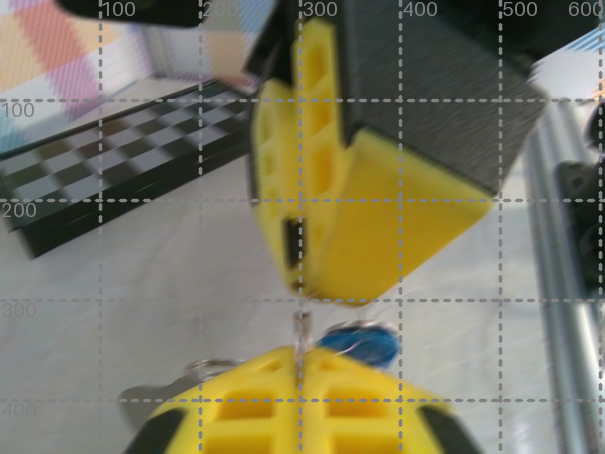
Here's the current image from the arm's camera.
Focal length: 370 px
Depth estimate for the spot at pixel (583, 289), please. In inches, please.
12.9
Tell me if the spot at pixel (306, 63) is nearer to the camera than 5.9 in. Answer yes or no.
yes
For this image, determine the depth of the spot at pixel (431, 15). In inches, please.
2.9
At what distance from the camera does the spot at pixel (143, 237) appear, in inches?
16.0
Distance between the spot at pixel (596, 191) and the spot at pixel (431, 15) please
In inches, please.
15.6
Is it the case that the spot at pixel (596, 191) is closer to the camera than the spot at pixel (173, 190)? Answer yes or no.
yes
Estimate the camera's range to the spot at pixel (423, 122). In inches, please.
2.7
